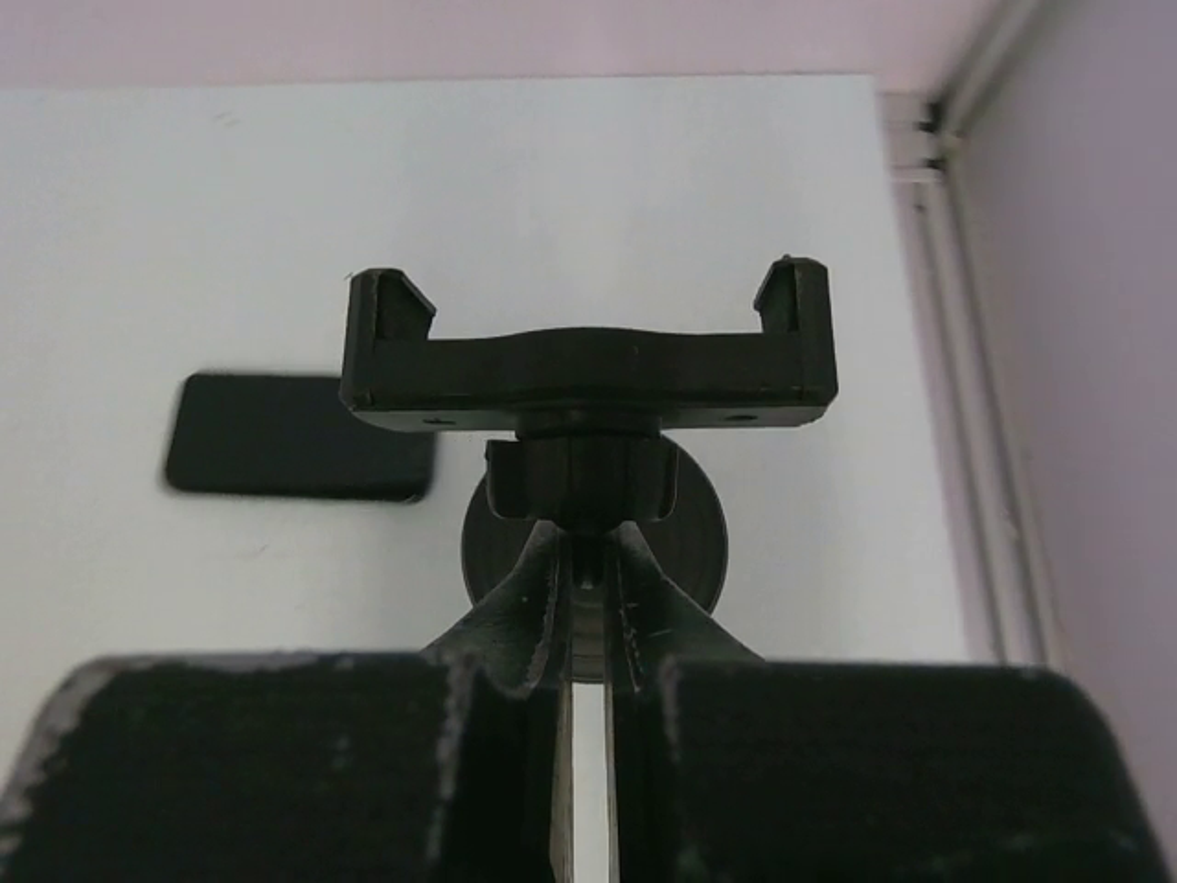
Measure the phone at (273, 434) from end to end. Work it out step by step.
Real size ~ 14.4 cm
Edge pixels: (173, 431), (434, 441)
Apparent size = sqrt((434 - 173)**2 + (441 - 431)**2) = 261 px
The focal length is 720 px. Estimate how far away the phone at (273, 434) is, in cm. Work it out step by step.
Depth = focal length * real size / apparent size = 720 * 14.4 / 261 = 39.7 cm
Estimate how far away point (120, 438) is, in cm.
39.4
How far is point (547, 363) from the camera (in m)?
0.11
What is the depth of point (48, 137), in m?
0.45
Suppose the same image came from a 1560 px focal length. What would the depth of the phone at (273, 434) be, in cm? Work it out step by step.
Depth = focal length * real size / apparent size = 1560 * 14.4 / 261 = 86.1 cm
